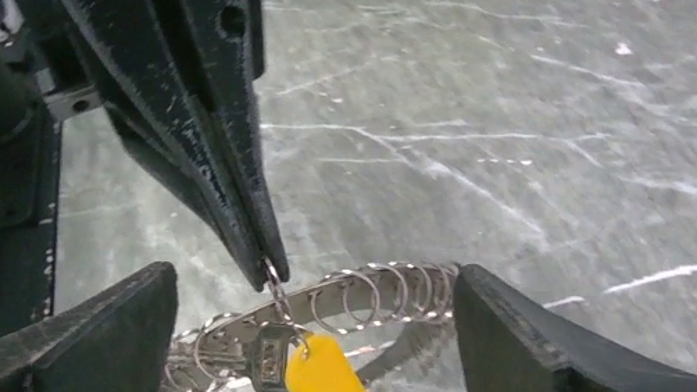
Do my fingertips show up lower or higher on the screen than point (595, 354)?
higher
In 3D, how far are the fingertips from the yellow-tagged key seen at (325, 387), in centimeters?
5.7 cm
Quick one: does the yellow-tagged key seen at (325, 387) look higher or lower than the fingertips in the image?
lower
